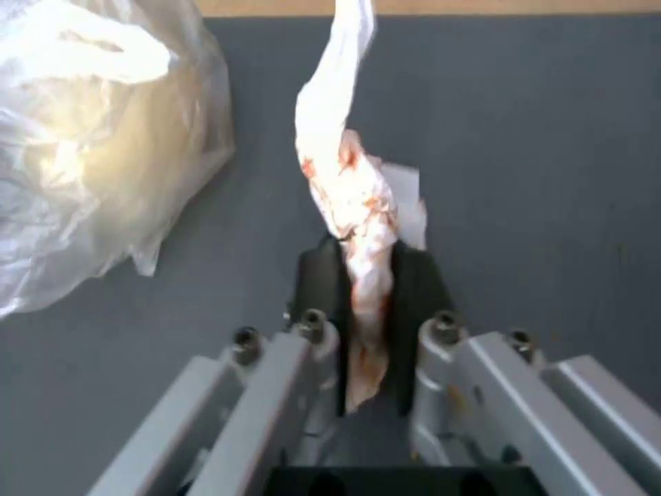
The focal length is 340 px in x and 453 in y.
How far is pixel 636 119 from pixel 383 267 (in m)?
0.137

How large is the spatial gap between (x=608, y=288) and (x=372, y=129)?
0.346 ft

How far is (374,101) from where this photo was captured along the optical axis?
172 mm

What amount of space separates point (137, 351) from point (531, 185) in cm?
16.8

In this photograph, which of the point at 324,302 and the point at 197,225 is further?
the point at 197,225

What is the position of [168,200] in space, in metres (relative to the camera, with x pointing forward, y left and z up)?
(0.137, 0.067, 0.014)

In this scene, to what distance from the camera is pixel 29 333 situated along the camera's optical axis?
139 mm

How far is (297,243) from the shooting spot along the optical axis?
0.144 metres

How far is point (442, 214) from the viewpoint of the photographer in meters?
0.142

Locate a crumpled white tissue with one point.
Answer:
(359, 193)

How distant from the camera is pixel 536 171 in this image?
14.6cm

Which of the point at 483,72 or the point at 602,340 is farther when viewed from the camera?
the point at 483,72

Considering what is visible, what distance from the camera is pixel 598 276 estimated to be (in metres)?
0.125

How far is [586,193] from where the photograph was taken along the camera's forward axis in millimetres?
139

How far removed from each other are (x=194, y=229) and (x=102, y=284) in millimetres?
42

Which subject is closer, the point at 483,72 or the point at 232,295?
the point at 232,295

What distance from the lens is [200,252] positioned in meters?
0.147

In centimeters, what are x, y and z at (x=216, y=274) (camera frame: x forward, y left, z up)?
(14.1, 4.9, -0.9)
